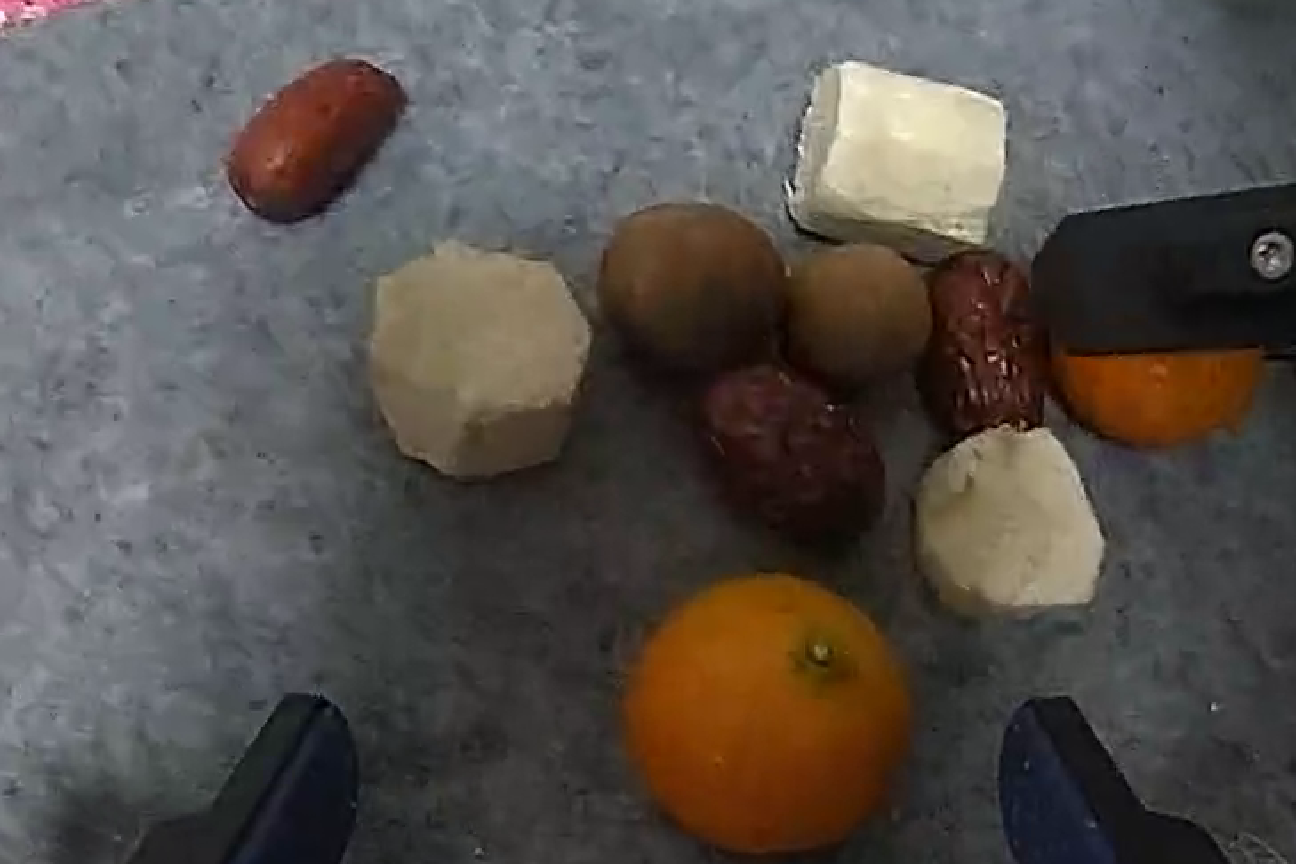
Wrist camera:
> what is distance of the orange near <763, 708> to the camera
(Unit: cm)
Measured from the camera, the orange near <763, 708> is 9.8 centimetres away.
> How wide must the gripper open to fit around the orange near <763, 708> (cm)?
The width of the orange near <763, 708> is 2.8 centimetres.
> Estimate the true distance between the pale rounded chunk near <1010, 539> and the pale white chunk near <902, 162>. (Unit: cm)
The straight-line distance between the pale rounded chunk near <1010, 539> and the pale white chunk near <902, 162> is 4.8 centimetres.
